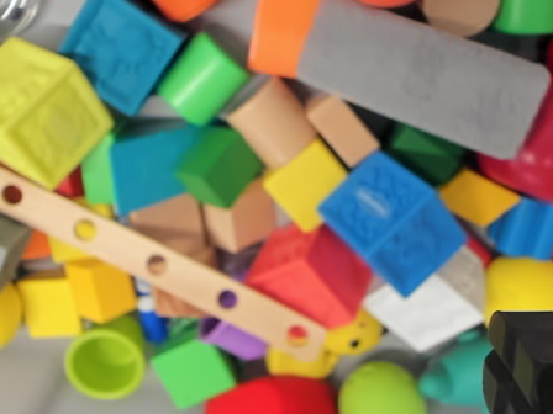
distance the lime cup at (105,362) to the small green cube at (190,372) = 0.073 m
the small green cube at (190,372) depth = 0.437 m
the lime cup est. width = 0.056 m
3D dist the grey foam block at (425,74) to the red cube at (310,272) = 0.134 m
